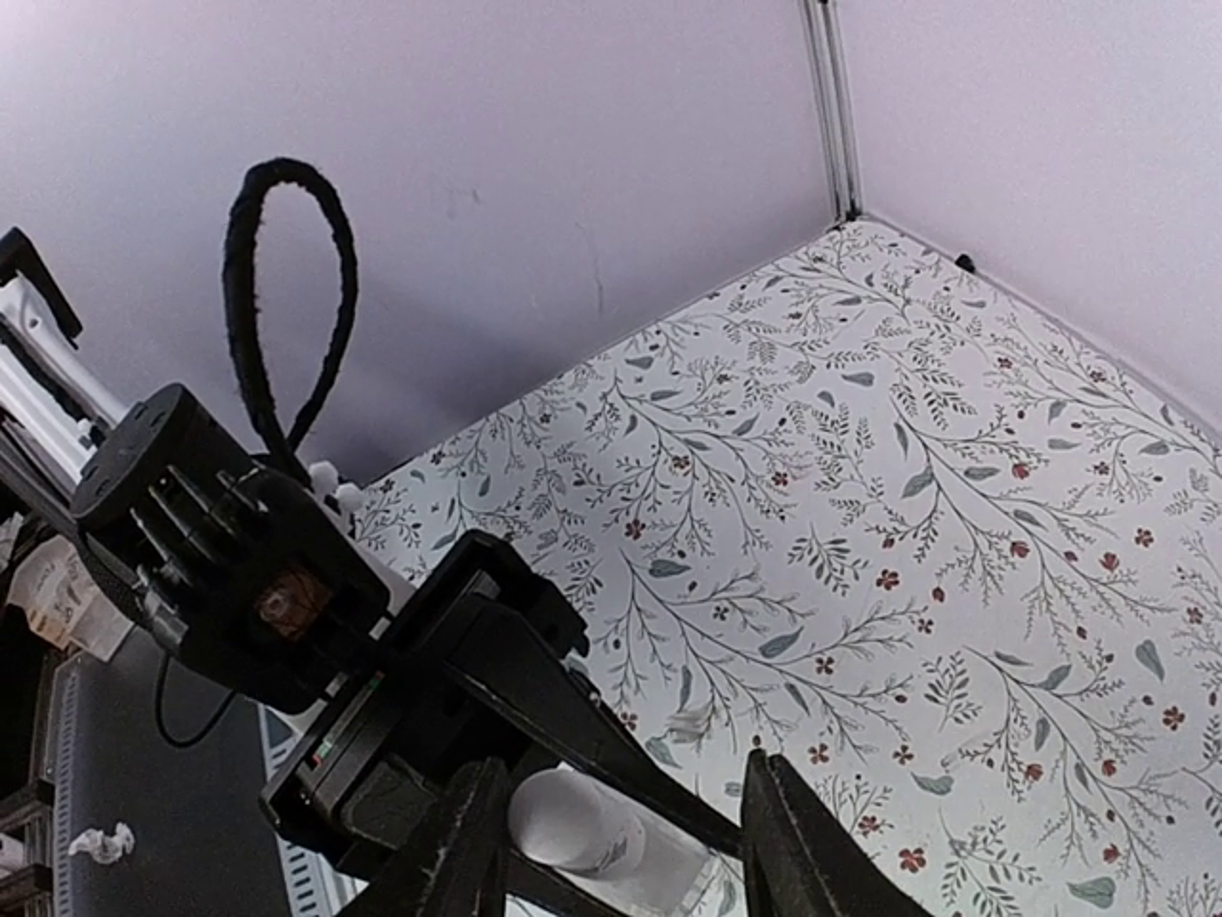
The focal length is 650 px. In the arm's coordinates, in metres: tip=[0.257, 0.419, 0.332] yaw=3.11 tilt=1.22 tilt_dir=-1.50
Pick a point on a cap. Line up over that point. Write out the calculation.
Cap: pixel (573, 822)
Spot straight below the gripper: (667, 824)
Gap right in the image: about -0.015 m
Gap up in the image: about -0.001 m
Image right, in the arm's axes = (cos(yaw), sin(yaw)) = (cos(3.11), sin(3.11)) = (-1.000, 0.032)
Image up, in the arm's axes = (-sin(yaw), cos(yaw)) = (-0.032, -1.000)
Move = gap right * image right + gap up * image up = -0.015 * (-1.000, 0.032) + (-0.001) * (-0.032, -1.000) = (0.015, 0.001) m
New position = tip + move = (0.257, 0.419) + (0.015, 0.001) = (0.272, 0.420) m
Length of the move = sqrt(0.015^2 + 0.001^2) = 0.015 m
Lined up to begin with (within 0.02 m)? 0.015 < 0.02, so yes
